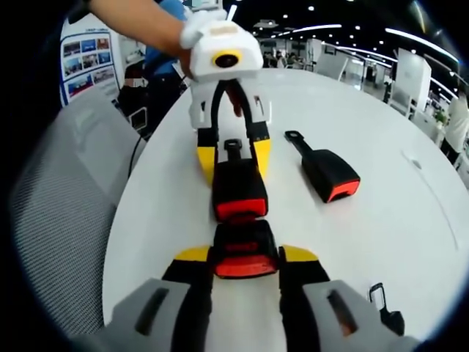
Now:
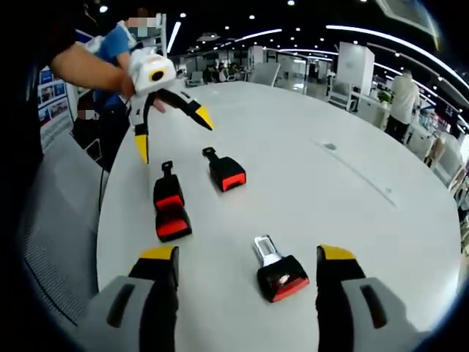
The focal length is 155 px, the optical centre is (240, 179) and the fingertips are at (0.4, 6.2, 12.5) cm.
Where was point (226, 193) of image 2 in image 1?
[329, 204]
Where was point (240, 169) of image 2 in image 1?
[353, 173]
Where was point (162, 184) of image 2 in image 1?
[230, 172]
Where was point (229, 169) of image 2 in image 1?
[338, 170]
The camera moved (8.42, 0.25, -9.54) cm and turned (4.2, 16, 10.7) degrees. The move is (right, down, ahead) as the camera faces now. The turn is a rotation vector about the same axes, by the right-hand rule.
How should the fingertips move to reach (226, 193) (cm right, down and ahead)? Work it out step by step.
Match in image 1: (329, 204)
Lens distortion: too large to triangulate
Depth by eye ≈ 26.8 cm
Right of the camera ≈ -2.4 cm
Down from the camera ≈ 2.6 cm
From the fingertips = (right, down, depth) − fingertips = (-2.4, 2.6, 26.8) − (0.4, 6.2, 12.5) = (-2.8, -3.6, 14.3) cm
Between the fingers? no
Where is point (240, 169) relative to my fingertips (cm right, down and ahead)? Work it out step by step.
Match in image 1: (353, 173)
Lens distortion: too large to triangulate
Depth by eye ≈ 27.0 cm
Right of the camera = (x − centre x) × depth / focal length = (240 − 240) × 27.0 / 155 = 0.0 cm
Down from the camera = (y − centre y) × depth / focal length = (169 − 179) × 27.0 / 155 = -1.7 cm
From the fingertips = (right, down, depth) − fingertips = (0.0, -1.7, 27.0) − (0.4, 6.2, 12.5) = (-0.4, -7.9, 14.5) cm
Between the fingers? no
